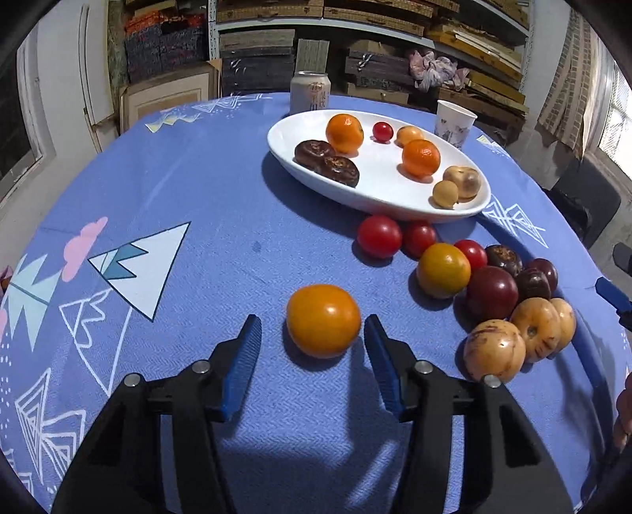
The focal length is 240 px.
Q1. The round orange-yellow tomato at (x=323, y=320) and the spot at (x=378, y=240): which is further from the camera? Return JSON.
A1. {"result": "spot at (x=378, y=240)"}

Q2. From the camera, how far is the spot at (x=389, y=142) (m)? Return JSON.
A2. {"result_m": 0.309}

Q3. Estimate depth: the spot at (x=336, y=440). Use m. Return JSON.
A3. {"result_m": 0.096}

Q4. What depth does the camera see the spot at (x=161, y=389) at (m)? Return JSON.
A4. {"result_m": 0.059}

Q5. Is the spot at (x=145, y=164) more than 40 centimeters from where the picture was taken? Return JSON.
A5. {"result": false}

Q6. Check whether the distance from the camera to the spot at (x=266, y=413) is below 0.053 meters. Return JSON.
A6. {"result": false}

